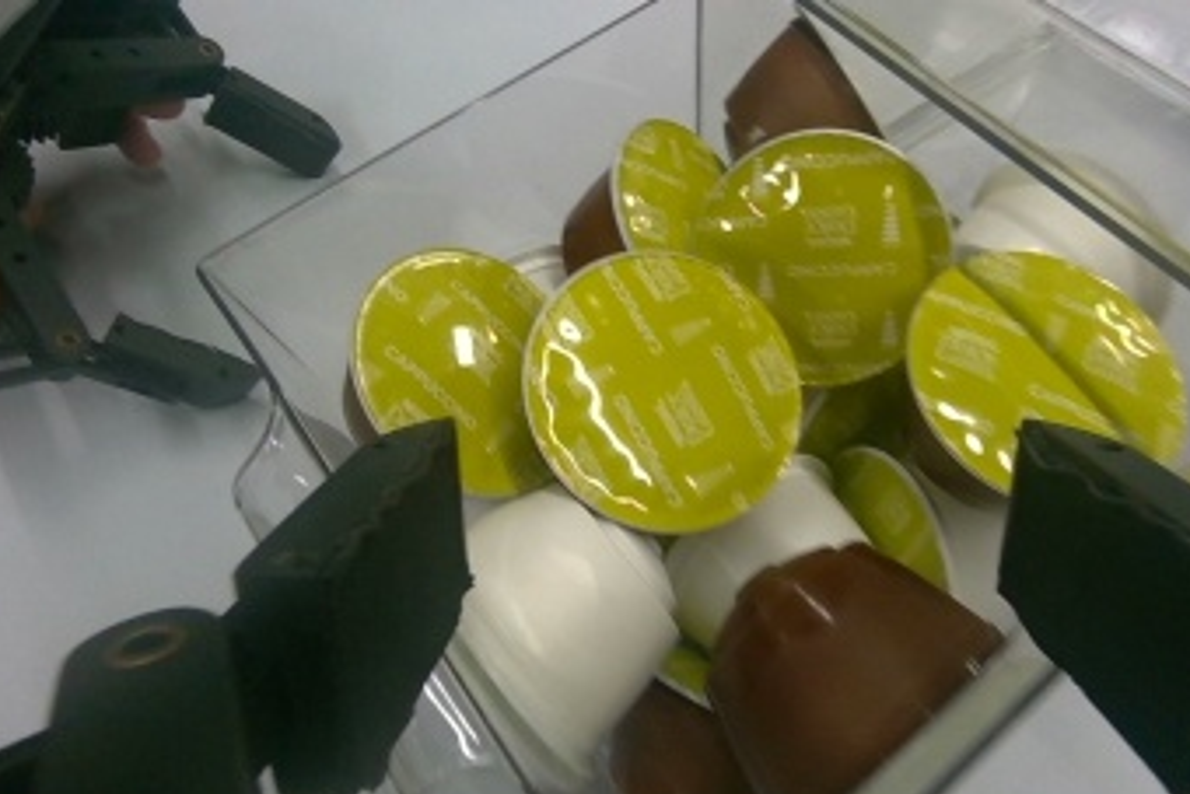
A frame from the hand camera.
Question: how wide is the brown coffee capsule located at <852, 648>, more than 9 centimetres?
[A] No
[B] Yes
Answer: A

